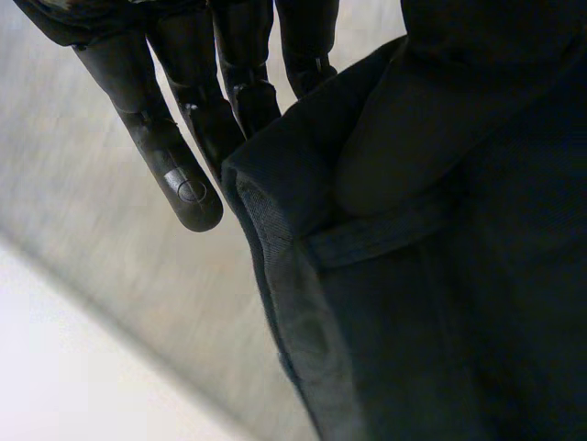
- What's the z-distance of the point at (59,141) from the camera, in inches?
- Maybe 26.7 inches.
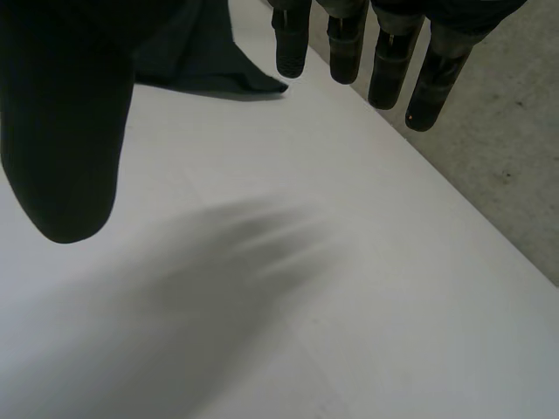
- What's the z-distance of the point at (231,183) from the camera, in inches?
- Maybe 11.5 inches.
